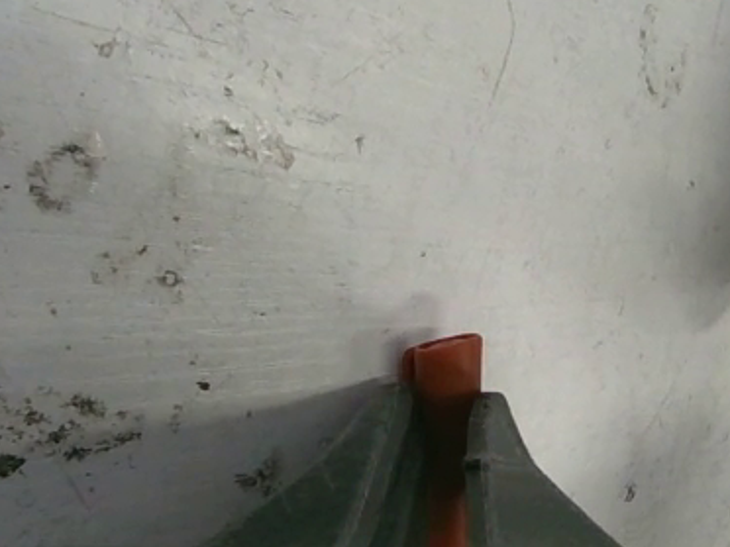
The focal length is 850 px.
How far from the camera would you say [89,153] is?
11.0cm

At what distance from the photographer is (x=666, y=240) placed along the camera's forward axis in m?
0.210

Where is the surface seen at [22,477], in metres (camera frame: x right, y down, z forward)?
(-0.043, 0.026, 0.111)

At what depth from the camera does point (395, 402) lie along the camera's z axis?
0.137 metres

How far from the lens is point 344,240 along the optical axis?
0.457 feet

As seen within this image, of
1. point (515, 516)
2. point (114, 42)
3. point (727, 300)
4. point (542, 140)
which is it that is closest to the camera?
point (515, 516)

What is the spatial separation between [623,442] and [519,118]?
9.6 cm

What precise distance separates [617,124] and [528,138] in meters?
0.032

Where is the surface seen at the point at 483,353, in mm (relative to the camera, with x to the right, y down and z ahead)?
(24, 16, 168)

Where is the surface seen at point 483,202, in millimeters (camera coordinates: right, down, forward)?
(23, -13, 160)

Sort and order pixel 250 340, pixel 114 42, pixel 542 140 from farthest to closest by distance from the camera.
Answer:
pixel 542 140
pixel 250 340
pixel 114 42

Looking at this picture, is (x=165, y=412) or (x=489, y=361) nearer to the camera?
(x=165, y=412)

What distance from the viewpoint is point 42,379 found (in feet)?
0.364

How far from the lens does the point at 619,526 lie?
0.219m

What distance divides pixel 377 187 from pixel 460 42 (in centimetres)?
3.1

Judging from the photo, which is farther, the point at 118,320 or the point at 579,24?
the point at 579,24

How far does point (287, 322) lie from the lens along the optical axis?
13.4cm

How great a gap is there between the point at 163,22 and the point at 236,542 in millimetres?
66

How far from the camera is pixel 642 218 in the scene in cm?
20.0

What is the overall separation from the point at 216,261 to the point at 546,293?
0.081 m

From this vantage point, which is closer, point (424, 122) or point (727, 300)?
point (424, 122)

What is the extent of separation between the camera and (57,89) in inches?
4.19
